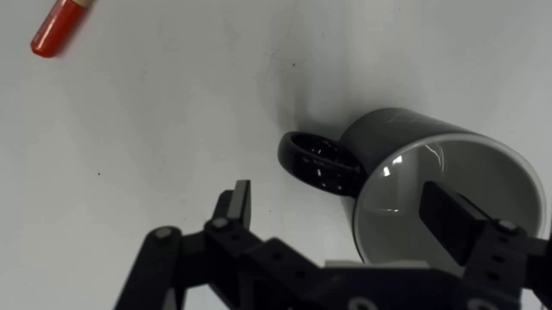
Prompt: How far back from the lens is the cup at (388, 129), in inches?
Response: 6.8 inches

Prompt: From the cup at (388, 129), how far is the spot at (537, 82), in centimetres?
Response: 12.7 centimetres

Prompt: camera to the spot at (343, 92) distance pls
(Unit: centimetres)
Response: 22.6 centimetres

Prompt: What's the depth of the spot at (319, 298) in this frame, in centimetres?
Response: 7.4 centimetres

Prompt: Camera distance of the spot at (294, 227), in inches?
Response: 10.1 inches

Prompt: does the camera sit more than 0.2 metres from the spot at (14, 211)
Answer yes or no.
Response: Yes

